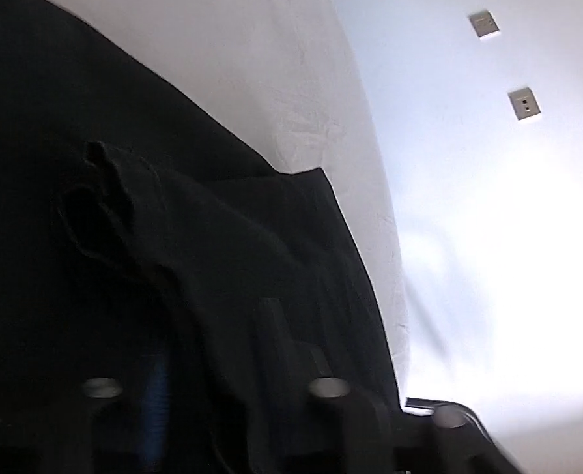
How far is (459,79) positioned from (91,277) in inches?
52.59

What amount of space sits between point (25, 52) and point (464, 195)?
4.125 ft

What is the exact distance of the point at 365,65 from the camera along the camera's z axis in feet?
4.317

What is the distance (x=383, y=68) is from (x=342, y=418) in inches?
55.04

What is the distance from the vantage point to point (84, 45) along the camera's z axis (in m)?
0.160

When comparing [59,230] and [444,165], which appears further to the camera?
[444,165]

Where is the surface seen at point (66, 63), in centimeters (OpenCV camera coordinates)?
(-10.1, -7.9, 14.9)

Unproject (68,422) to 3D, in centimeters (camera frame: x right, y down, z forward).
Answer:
(-3.9, 3.4, 5.8)

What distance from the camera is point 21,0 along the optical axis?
13.0 centimetres

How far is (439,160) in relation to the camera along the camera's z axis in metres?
1.218

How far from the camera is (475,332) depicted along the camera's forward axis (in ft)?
4.073

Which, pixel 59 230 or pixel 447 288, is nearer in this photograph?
pixel 59 230

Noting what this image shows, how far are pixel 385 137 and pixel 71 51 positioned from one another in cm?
123.0

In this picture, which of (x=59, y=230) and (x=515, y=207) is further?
(x=515, y=207)

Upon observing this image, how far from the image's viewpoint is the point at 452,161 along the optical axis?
47.31 inches

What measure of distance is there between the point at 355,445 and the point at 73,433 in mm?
51

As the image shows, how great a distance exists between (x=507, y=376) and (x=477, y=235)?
1.763 feet

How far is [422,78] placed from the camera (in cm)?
123.1

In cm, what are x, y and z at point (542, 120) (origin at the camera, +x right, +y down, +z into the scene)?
(83.5, -35.0, 107.9)

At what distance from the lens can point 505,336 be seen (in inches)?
47.71

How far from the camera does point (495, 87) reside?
1133 mm
